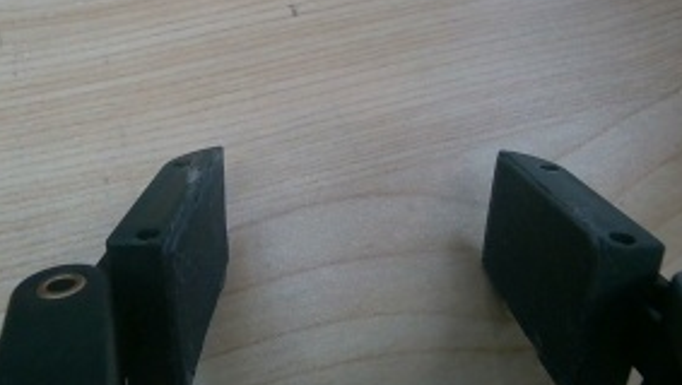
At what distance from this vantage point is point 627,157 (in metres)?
0.122

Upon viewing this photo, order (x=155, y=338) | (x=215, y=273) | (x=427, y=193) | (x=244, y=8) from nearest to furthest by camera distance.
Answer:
(x=155, y=338), (x=215, y=273), (x=427, y=193), (x=244, y=8)

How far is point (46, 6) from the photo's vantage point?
0.141 m

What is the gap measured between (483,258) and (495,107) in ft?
0.130

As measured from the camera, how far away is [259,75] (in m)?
0.131

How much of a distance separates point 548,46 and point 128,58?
10.9 centimetres

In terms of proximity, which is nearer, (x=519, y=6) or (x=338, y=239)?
(x=338, y=239)

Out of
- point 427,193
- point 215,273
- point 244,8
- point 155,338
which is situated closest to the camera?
point 155,338

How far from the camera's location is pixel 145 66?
0.131 metres

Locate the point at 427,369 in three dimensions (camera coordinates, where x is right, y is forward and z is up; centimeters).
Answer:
(1.6, 9.9, -3.3)

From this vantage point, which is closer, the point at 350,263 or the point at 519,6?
the point at 350,263

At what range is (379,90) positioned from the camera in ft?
0.425

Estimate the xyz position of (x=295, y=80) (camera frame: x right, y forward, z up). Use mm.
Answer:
(-12, 130, 28)

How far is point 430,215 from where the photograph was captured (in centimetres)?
11.4

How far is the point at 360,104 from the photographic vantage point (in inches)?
5.01

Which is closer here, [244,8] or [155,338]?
[155,338]

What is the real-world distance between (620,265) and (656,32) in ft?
0.326

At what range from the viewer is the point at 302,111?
0.126m

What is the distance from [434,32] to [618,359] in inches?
3.66

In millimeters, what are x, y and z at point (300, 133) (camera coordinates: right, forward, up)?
(-10, 123, 14)

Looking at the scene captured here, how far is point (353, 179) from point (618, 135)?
0.063 m

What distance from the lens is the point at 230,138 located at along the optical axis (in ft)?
0.400

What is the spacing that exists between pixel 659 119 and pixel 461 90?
0.153 ft
